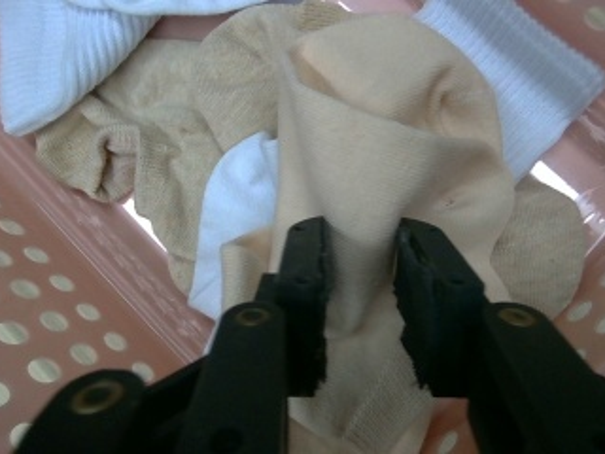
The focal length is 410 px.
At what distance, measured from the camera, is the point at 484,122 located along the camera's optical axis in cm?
11.1

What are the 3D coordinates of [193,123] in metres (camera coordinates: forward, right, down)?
(0.161, -0.042, -0.040)

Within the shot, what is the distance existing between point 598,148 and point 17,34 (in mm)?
231

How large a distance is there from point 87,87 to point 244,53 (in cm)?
6.3

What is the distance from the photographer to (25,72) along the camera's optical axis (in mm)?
167

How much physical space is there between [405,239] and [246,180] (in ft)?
0.220

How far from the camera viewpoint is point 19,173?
0.181 meters

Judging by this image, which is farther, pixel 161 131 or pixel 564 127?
pixel 161 131

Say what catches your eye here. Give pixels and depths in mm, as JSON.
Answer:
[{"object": "basket", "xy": [12, 313], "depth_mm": 130}]

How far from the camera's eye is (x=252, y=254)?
0.095m

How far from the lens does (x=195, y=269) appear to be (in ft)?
0.492

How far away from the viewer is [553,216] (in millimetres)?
130

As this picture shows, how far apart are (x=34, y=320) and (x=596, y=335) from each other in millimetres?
169

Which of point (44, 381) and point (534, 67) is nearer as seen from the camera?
point (44, 381)

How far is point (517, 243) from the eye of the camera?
0.133m

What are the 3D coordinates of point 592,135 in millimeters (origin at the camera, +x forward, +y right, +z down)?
(143, 106, -34)

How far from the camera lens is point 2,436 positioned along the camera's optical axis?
10.1 centimetres
